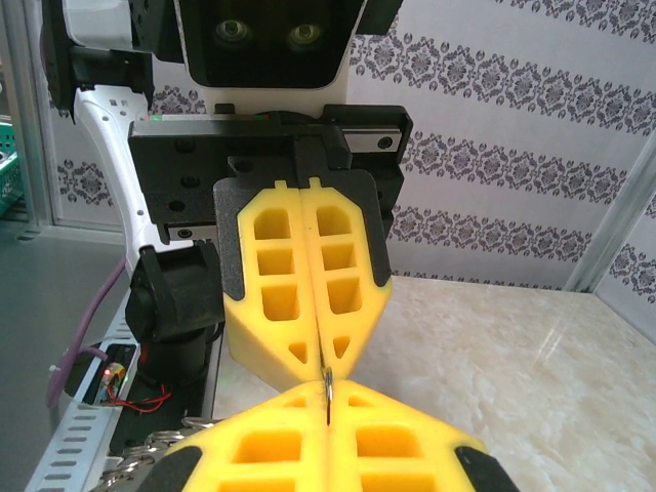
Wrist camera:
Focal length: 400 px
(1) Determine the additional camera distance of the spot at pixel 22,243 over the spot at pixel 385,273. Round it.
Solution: 44cm
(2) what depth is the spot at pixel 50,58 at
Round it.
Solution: 39cm
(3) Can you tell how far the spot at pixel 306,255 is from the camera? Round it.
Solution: 12cm
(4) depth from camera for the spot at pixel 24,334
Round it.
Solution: 43cm
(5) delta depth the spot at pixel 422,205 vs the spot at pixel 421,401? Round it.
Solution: 27cm
